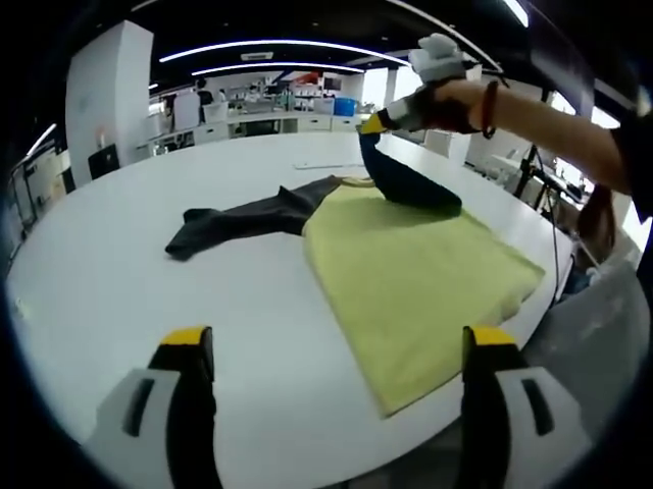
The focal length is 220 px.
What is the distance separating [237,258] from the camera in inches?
10.07

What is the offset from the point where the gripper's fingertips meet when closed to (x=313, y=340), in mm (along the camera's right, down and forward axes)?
(-17, 41, 54)

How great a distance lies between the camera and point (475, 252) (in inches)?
11.78

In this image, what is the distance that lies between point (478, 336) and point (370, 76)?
7.813 meters

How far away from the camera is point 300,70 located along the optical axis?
16.611 ft

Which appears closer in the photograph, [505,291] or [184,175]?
[505,291]

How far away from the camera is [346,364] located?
16.2cm

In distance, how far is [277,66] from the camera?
4.731m

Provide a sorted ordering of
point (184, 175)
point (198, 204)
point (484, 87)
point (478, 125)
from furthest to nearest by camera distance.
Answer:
1. point (184, 175)
2. point (198, 204)
3. point (478, 125)
4. point (484, 87)

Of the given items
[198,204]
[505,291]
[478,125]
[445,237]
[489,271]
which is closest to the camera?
[478,125]

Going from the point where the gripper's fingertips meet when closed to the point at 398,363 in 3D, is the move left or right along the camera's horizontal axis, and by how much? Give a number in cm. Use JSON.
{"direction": "right", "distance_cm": 5.8}

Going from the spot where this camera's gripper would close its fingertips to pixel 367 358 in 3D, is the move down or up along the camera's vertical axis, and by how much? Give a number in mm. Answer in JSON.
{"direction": "down", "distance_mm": 54}

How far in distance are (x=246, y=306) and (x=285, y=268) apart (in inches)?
2.68

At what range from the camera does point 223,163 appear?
22.81 inches

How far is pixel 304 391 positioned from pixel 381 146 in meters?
0.947

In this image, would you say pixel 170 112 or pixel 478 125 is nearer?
pixel 478 125

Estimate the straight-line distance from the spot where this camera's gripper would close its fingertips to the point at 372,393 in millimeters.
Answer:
83

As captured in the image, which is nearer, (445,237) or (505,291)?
(505,291)

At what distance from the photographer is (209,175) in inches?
19.26

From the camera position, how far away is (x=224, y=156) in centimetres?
65.0

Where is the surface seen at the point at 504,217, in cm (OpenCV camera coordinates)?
(44.1, -5.7, 43.2)

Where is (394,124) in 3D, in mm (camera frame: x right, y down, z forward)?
(82, -159, 260)

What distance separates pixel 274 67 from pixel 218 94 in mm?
1947

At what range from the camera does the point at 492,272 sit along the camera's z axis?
26.1 cm

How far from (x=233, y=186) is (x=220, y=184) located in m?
0.041

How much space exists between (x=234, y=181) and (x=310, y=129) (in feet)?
7.030

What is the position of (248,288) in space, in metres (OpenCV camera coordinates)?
(-0.096, 0.055, 0.219)
